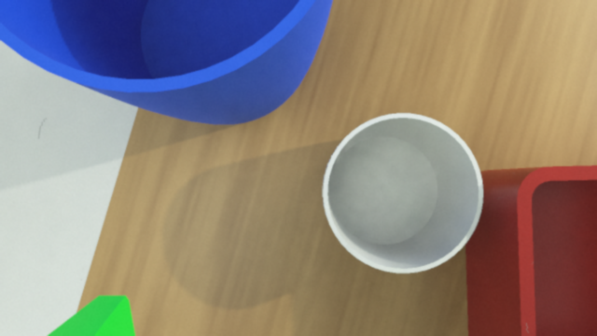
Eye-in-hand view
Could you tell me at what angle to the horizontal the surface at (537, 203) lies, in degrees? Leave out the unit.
0
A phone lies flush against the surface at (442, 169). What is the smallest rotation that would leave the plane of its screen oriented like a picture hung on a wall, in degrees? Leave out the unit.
6
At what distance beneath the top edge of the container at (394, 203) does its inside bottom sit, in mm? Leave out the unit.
49
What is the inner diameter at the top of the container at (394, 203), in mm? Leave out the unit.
57
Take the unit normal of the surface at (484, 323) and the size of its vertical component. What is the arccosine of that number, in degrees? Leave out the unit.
90
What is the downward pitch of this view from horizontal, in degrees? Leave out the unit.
89
